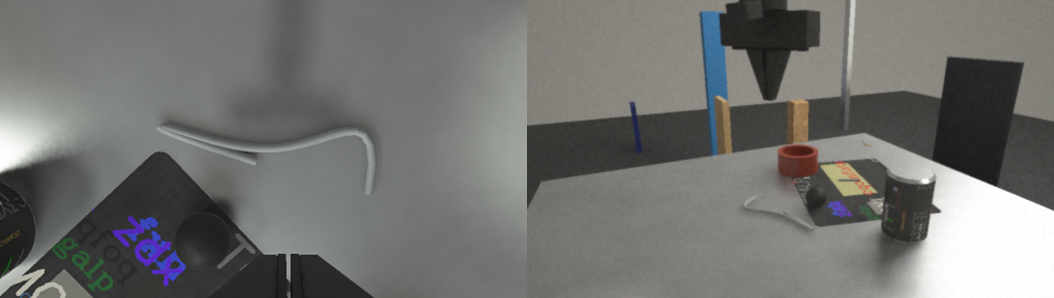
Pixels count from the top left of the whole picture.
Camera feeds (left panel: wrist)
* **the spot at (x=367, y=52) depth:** 0.318 metres
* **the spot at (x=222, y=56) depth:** 0.323 metres
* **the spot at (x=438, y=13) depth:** 0.311 metres
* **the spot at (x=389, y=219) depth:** 0.338 metres
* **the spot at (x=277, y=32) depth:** 0.318 metres
